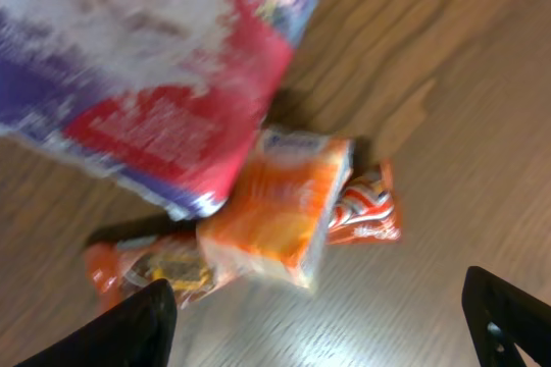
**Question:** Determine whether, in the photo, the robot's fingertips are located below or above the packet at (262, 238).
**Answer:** below

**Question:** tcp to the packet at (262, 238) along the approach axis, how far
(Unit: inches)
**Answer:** 2.1 inches

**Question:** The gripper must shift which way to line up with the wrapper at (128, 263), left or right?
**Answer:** left

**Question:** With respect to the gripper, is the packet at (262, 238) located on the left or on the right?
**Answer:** left

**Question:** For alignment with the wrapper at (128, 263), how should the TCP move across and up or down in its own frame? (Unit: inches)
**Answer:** left by 3.7 inches and down by 1.4 inches

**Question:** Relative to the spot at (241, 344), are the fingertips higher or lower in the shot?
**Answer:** higher

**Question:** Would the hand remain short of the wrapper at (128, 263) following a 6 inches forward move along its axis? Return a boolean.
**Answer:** false

